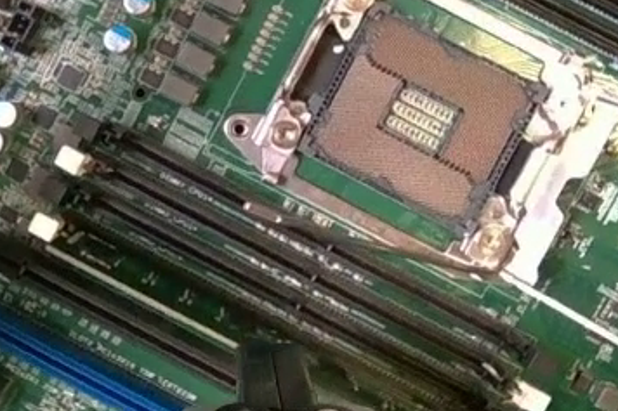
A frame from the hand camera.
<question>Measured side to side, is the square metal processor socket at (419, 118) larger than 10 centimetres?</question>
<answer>No</answer>
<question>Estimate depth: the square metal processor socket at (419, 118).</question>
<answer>The depth is 8.2 inches.</answer>
